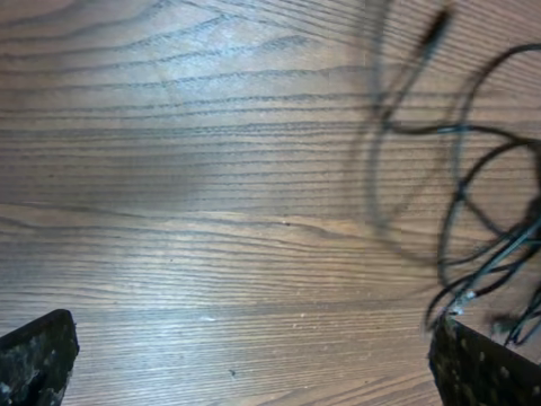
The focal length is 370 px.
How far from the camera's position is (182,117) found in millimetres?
217

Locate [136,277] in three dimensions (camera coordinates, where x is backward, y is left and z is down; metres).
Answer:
(-0.237, 0.088, 0.049)

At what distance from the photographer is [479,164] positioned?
0.323m

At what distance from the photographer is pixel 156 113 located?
0.211 meters

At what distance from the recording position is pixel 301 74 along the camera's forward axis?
237 mm

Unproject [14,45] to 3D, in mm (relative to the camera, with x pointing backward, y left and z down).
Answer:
(-175, 127, -78)

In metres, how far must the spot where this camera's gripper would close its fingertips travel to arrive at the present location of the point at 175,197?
0.151

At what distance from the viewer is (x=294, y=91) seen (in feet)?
0.782

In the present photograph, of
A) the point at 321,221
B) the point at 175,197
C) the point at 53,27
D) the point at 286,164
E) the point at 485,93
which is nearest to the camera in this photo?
the point at 53,27

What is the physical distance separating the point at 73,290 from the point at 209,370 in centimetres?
12.2

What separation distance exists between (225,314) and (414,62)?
0.751ft

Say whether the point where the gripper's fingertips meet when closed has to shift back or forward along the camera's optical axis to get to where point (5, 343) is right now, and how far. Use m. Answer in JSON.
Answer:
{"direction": "back", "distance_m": 0.025}

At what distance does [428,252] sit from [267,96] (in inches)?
8.21

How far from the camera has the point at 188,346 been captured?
0.884 feet

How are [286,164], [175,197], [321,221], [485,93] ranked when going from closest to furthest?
1. [175,197]
2. [286,164]
3. [321,221]
4. [485,93]

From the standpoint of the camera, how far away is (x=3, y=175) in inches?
7.51

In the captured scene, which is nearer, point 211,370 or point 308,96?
point 308,96

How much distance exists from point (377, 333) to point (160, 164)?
0.828ft

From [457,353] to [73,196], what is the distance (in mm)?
203

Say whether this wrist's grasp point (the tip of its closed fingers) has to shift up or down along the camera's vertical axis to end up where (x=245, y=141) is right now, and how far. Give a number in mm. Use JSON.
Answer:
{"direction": "up", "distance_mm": 74}

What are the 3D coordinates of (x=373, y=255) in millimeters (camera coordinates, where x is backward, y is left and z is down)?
(-310, -86, 44)

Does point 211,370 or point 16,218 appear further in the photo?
point 211,370

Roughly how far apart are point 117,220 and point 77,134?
5.5 centimetres

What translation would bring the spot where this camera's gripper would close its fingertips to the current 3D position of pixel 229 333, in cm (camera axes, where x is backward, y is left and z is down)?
(-18.4, 2.7, 6.6)

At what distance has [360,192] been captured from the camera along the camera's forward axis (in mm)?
283

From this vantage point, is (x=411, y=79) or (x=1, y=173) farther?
(x=411, y=79)

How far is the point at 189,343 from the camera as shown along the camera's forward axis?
0.269 metres
